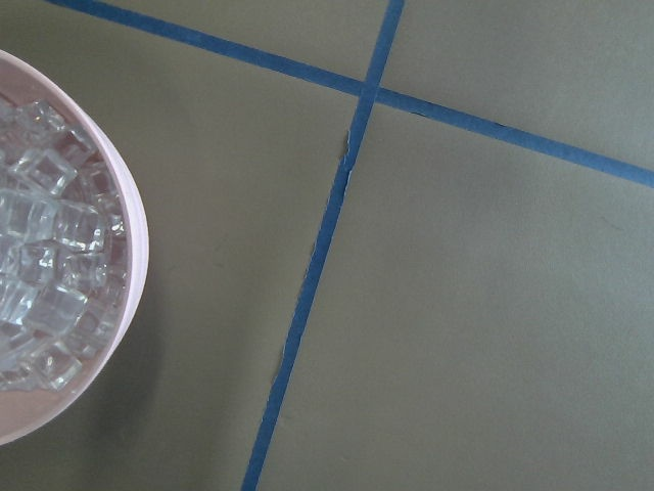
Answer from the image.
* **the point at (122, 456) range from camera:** 0.32 meters.
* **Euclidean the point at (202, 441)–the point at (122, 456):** 0.06 meters.
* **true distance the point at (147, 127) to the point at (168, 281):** 0.10 meters.
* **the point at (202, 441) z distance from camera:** 0.32 meters.
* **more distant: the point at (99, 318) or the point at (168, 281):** The point at (168, 281).
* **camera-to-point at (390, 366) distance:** 0.32 meters.
